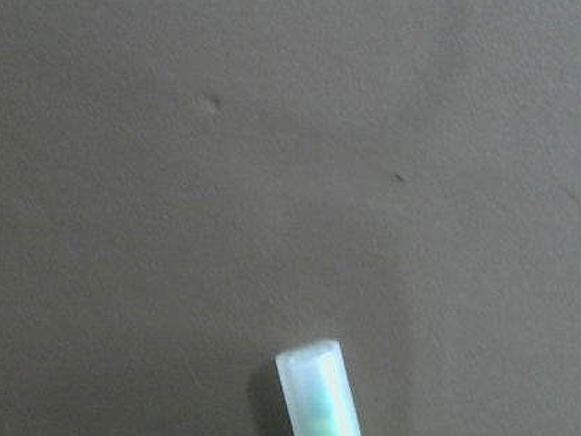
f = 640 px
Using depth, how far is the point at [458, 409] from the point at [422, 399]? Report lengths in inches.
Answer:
about 0.4 in
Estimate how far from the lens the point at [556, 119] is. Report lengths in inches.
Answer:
about 6.2 in
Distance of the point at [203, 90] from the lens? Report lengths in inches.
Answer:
about 6.3 in
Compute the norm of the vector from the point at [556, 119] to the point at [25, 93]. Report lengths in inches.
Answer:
about 5.3 in
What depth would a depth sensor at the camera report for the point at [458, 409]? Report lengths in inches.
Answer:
about 6.4 in
